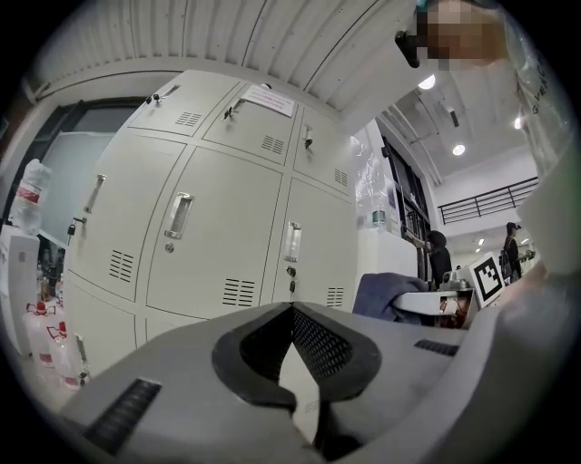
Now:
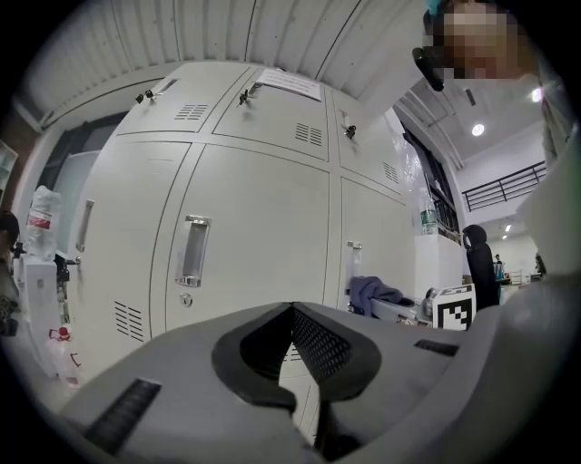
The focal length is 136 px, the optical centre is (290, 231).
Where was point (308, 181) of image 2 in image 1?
[264, 179]
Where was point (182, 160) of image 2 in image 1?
[179, 156]
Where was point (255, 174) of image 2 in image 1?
[228, 171]
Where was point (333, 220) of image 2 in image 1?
[280, 207]
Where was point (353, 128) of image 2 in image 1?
[310, 141]
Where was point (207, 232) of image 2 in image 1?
[191, 204]
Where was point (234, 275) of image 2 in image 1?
[205, 234]
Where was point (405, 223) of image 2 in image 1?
[348, 217]
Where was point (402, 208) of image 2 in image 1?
[347, 206]
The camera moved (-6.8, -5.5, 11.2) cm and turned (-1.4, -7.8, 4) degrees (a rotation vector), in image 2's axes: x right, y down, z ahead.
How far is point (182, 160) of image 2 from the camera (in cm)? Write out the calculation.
Same point in image 1: (179, 156)
Lens distortion: too large to triangulate
Depth by eye ≈ 19.9 cm
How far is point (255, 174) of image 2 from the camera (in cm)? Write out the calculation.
Same point in image 1: (228, 171)
Lens distortion: too large to triangulate
Depth by eye ≈ 23.4 cm
